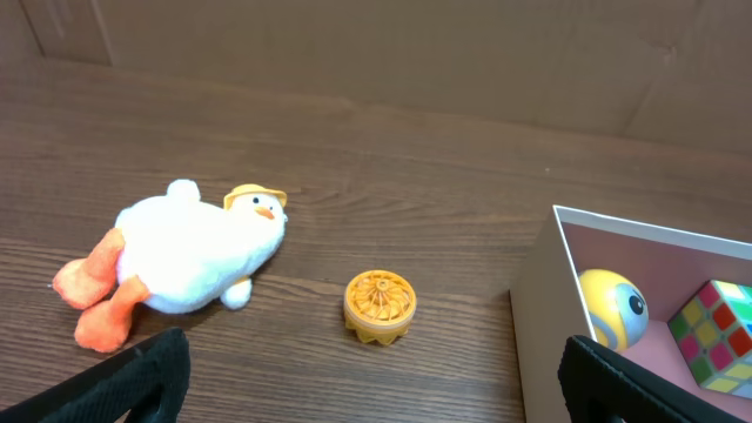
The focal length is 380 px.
If motion from the duck's position to the coloured puzzle cube at (711, 324)'s position continued one more equal step, would it end up to the right or left of the coloured puzzle cube at (711, 324)? Answer: right
One person says the duck is left of the yellow-green ball in the camera view; another says right. Which word did the correct person use: left or right? Answer: left
Because of the yellow-green ball, which side of the frame is the risky lane, left or right? Answer: right
